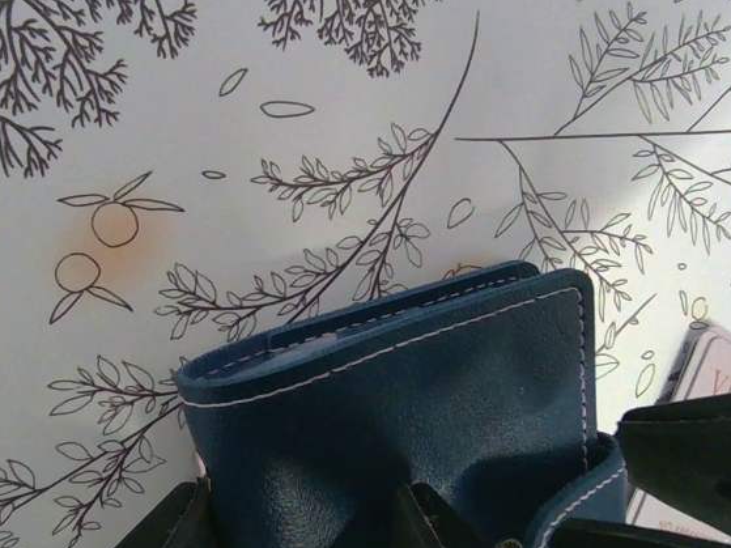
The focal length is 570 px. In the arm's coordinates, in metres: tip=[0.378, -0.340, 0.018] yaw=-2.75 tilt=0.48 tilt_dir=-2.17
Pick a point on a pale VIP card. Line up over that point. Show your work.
Pale VIP card: pixel (726, 369)
Where the gripper would land: (306, 514)
Error right in the picture ≈ 0.120 m
Error up in the picture ≈ 0.009 m
Picture right, in the arm's axes = (cos(yaw), sin(yaw)) = (cos(-2.75), sin(-2.75)) = (-0.924, -0.382)
Picture up, in the arm's axes = (-sin(yaw), cos(yaw)) = (0.382, -0.924)
Move = error right × picture right + error up × picture up = 0.120 × (-0.924, -0.382) + 0.009 × (0.382, -0.924) = (-0.107, -0.054) m
New position = tip + move = (0.378, -0.340) + (-0.107, -0.054) = (0.271, -0.394) m
Length of the move = √((-0.107)² + (-0.054)²) = 0.120 m
Lined up before moving (within 0.02 m)? 0.120 ≥ 0.02, so no
